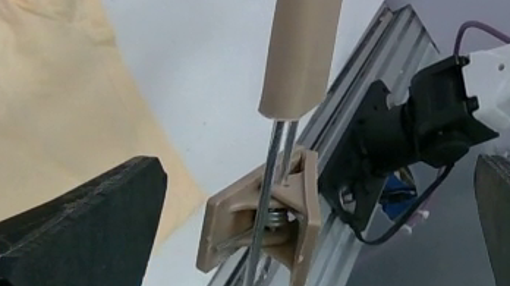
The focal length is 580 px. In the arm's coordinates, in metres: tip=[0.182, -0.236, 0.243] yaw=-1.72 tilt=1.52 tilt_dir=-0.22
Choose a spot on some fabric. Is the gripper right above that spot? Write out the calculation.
Fabric: pixel (5, 101)
Going straight down, the gripper lands at: (274, 179)
Offset right in the image ≈ -0.014 m
Offset up in the image ≈ 0.116 m
Image right, in the arm's axes = (cos(yaw), sin(yaw)) = (cos(-1.72), sin(-1.72)) = (-0.149, -0.989)
Image up, in the arm's axes = (-sin(yaw), cos(yaw)) = (0.989, -0.149)
Move = offset right × image right + offset up × image up = -0.014 × (-0.149, -0.989) + 0.116 × (0.989, -0.149) = (0.117, -0.003) m
New position = tip + move = (0.182, -0.236) + (0.117, -0.003) = (0.299, -0.239) m
Distance to move = √(0.117² + (-0.003)²) = 0.117 m
Lined up (within 0.02 m)? 0.117 ≥ 0.02, so no
